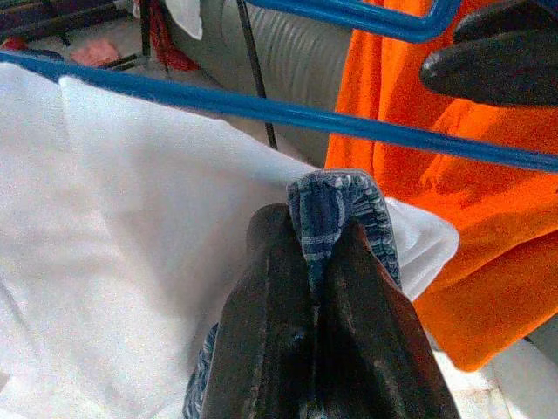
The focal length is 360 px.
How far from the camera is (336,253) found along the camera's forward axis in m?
0.070

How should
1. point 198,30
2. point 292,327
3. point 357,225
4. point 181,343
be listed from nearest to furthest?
point 292,327, point 357,225, point 181,343, point 198,30

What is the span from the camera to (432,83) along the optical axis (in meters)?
0.158

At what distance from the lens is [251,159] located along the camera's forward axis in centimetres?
9.1

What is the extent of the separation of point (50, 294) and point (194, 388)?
5.7cm

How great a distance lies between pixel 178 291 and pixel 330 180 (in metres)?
0.061

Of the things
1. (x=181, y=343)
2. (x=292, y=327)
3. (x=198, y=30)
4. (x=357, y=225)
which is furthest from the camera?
(x=198, y=30)

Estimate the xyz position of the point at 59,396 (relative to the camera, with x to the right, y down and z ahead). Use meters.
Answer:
(-0.075, 0.064, 0.120)

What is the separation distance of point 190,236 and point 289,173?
1.29 inches

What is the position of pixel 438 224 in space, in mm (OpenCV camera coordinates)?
(58, 6, 131)

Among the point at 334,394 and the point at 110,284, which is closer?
the point at 334,394

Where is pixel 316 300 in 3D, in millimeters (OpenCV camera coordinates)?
(6, 17, 67)

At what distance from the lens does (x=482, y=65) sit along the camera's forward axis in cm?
14.0

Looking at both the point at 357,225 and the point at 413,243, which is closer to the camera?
the point at 357,225

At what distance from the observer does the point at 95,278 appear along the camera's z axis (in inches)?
4.44

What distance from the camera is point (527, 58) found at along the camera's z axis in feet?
0.436

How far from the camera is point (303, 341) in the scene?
0.058 m

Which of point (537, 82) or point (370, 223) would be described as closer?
point (370, 223)

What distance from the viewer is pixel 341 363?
6.0cm

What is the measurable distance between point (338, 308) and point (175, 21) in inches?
41.31

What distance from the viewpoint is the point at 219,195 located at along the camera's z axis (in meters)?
0.094

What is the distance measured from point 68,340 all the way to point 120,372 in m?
0.020

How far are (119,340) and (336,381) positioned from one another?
0.084 metres
